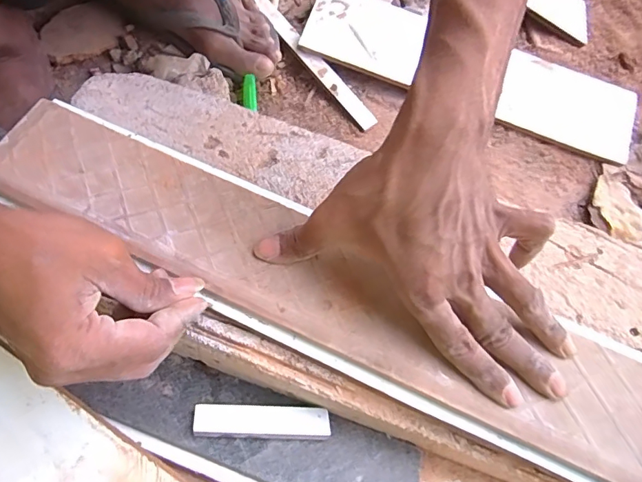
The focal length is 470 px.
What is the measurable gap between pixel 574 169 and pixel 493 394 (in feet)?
1.176

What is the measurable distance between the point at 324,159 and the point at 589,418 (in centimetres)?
23.9

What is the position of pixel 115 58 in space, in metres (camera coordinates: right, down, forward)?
(-0.232, -0.205, 0.491)

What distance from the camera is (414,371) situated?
29.1 centimetres

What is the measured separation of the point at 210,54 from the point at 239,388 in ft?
1.140

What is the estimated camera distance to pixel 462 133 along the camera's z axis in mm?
233

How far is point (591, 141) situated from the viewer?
56.9 cm

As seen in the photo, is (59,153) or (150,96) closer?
(59,153)

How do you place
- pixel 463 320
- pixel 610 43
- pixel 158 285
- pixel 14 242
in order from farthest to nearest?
pixel 610 43
pixel 463 320
pixel 158 285
pixel 14 242

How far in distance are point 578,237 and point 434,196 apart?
198 mm

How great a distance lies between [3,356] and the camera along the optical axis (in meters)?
0.277

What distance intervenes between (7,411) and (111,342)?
5.00 inches

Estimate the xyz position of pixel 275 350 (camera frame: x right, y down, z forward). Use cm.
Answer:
(-3.1, 6.9, 30.0)

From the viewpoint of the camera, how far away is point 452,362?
29.2 cm

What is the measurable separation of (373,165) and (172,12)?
355mm

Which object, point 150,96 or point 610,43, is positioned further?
point 610,43

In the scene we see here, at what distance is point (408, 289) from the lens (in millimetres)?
263

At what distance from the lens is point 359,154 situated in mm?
381

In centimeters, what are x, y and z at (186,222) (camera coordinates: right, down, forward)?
(-9.2, -1.3, 30.6)

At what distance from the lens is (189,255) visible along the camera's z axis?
0.295m

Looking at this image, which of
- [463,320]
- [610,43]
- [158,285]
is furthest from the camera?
[610,43]

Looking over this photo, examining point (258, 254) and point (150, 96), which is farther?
point (150, 96)

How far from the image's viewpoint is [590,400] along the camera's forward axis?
0.307 m
